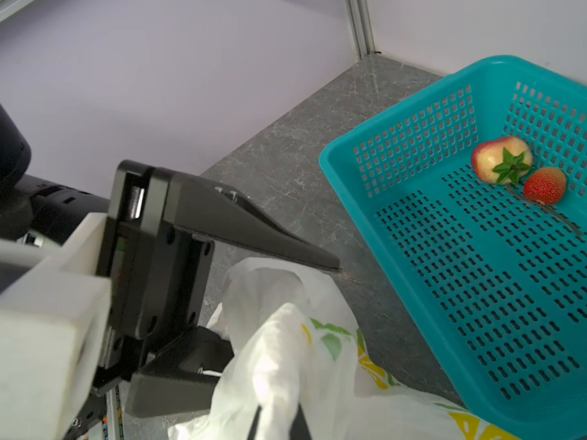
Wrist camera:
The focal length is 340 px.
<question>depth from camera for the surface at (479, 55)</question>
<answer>578 mm.</answer>
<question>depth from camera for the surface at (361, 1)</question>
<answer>746 mm.</answer>
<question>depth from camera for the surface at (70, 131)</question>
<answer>602 mm.</answer>
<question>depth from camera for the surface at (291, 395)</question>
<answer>80 mm.</answer>
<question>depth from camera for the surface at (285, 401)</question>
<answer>78 mm.</answer>
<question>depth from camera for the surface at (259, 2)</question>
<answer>662 mm.</answer>
